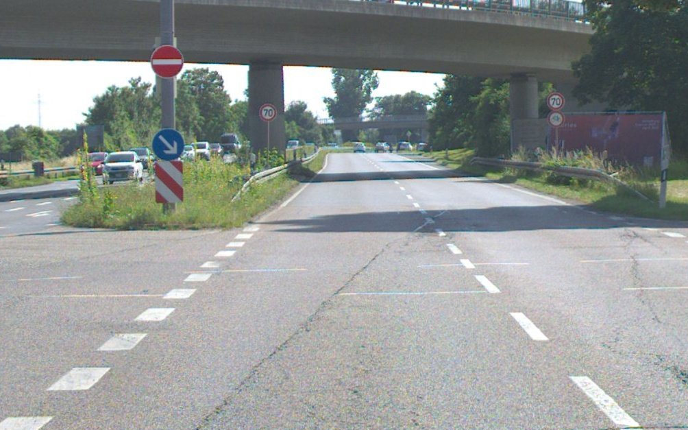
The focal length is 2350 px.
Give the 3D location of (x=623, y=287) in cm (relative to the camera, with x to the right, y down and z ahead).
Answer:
(297, 76, 2488)

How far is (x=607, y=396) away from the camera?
14.2 m

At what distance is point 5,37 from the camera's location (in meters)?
79.0

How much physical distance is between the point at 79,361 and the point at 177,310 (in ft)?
16.3

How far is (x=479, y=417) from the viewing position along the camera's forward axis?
1299cm

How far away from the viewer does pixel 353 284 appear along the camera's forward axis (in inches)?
1011

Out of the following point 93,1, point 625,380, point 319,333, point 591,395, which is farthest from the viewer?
point 93,1

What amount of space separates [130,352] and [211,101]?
2557cm

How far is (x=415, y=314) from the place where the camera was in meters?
20.9

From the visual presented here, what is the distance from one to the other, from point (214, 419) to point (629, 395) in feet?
8.86

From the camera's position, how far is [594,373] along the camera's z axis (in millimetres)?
15510

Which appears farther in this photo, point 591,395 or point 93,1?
point 93,1

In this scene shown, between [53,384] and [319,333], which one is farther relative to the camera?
[319,333]

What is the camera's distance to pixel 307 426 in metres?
12.7

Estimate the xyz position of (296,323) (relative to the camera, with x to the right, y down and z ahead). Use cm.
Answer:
(-41, 92, 2019)

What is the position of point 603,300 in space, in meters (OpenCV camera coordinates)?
(2.51, 0.82, 22.75)

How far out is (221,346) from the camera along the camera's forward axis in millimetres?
17810

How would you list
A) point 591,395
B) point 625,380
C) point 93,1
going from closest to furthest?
point 591,395 < point 625,380 < point 93,1

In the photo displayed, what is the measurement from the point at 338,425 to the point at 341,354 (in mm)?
4355

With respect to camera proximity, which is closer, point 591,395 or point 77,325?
point 591,395

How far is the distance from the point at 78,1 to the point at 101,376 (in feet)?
212

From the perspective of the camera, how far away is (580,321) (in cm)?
2008

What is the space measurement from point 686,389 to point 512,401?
4.33 ft
